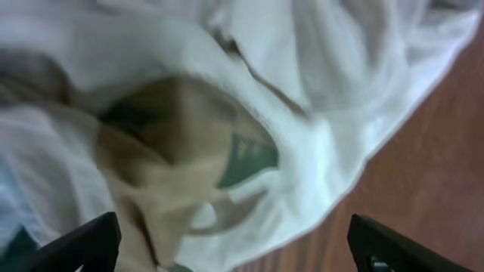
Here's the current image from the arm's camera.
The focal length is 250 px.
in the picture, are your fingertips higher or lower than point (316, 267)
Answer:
In the picture, the fingertips appear higher than point (316, 267).
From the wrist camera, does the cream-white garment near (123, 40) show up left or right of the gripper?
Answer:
Left, judging by the image.
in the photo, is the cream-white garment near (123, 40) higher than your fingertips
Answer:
Yes.
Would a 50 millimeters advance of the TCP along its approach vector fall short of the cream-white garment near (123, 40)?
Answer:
no
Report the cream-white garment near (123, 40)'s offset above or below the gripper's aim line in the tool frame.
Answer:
Move 65 millimeters up.
